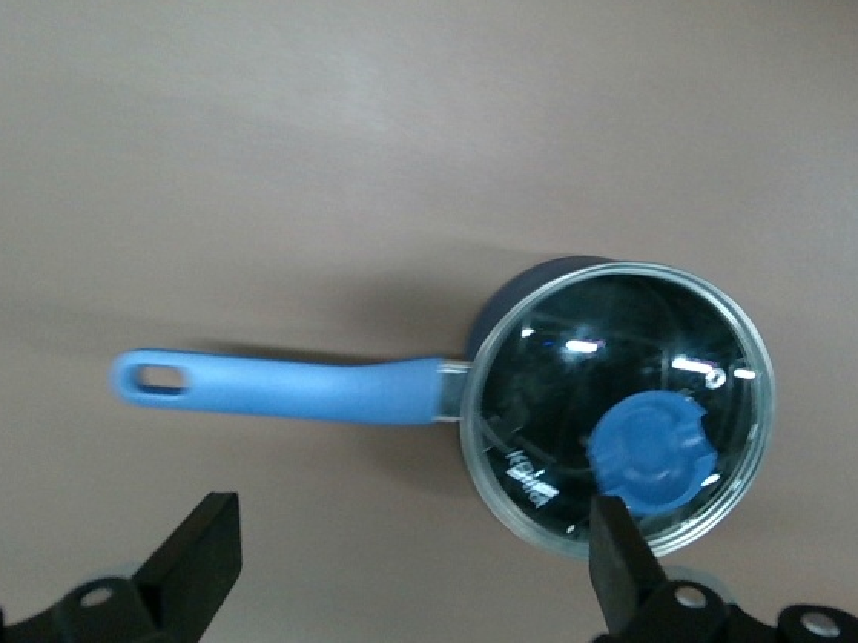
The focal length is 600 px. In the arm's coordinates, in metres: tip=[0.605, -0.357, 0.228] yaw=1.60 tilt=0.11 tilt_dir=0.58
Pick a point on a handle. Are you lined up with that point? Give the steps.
Handle: pixel (396, 393)
Where the gripper would land: (417, 308)
Offset right in the picture ≈ -0.012 m
Offset up in the picture ≈ -0.026 m
Picture right, in the arm's axes = (cos(yaw), sin(yaw)) = (cos(1.60), sin(1.60)) = (-0.029, 1.000)
Picture up, in the arm's axes = (-sin(yaw), cos(yaw)) = (-1.000, -0.029)
Move = offset right * picture right + offset up * picture up = -0.012 * (-0.029, 1.000) + (-0.026) * (-1.000, -0.029) = (0.026, -0.011) m
Goal = tip + move = (0.605, -0.357) + (0.026, -0.011) = (0.631, -0.368) m
Distance to move = sqrt(0.026^2 + (-0.011)^2) = 0.028 m
Lined up (within 0.02 m)? 0.028 >= 0.02, so no
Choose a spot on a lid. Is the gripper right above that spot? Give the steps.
Lid: pixel (622, 382)
Where the gripper would land: (417, 308)
Offset right in the picture ≈ 0.110 m
Offset up in the picture ≈ -0.025 m
Picture right, in the arm's axes = (cos(yaw), sin(yaw)) = (cos(1.60), sin(1.60)) = (-0.029, 1.000)
Picture up, in the arm's axes = (-sin(yaw), cos(yaw)) = (-1.000, -0.029)
Move = offset right * picture right + offset up * picture up = 0.110 * (-0.029, 1.000) + (-0.025) * (-1.000, -0.029) = (0.022, 0.111) m
Goal = tip + move = (0.605, -0.357) + (0.022, 0.111) = (0.627, -0.246) m
Distance to move = sqrt(0.022^2 + 0.111^2) = 0.113 m
Lined up (within 0.02 m)? 0.113 >= 0.02, so no
